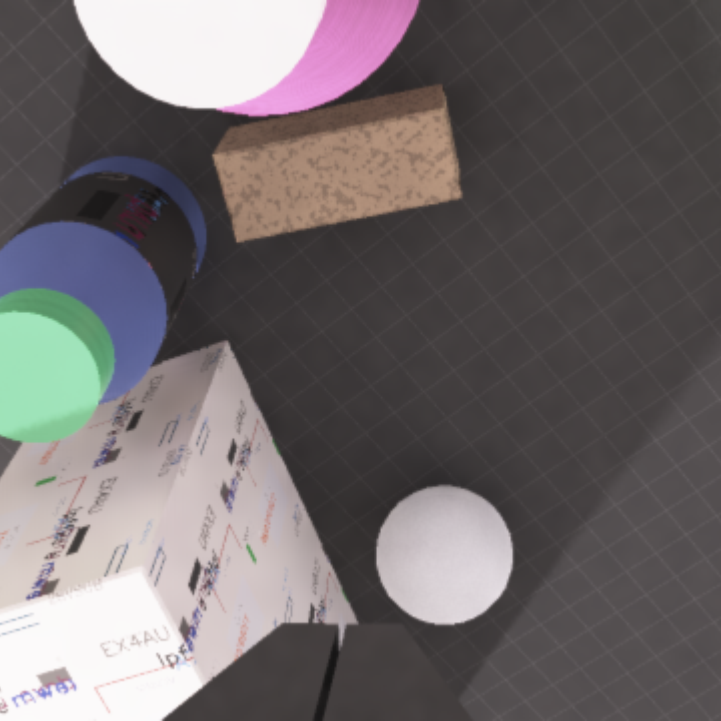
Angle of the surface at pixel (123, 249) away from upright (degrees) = 1 degree
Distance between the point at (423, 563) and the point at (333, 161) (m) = 0.114 metres
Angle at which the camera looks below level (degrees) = 65 degrees
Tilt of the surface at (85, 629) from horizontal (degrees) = 0 degrees
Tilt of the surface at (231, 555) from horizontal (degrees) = 90 degrees
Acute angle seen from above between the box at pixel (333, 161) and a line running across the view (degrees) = 13 degrees
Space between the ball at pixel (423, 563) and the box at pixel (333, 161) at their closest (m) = 0.088 metres
